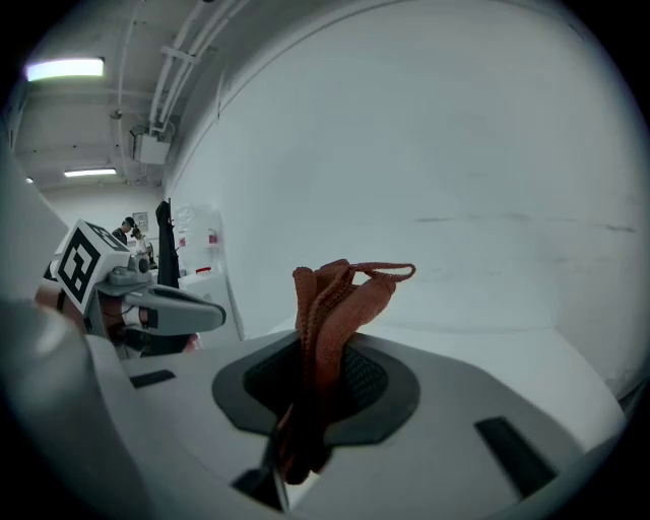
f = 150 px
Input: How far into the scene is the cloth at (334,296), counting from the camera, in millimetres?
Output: ~97 millimetres
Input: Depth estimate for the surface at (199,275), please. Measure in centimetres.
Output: ~85.4 centimetres
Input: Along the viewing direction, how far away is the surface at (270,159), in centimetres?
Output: ~61.4 centimetres
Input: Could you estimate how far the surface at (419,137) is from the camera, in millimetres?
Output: ~325 millimetres
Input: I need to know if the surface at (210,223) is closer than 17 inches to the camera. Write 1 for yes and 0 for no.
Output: 0
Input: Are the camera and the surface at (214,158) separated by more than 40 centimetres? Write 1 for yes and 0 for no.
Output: 1
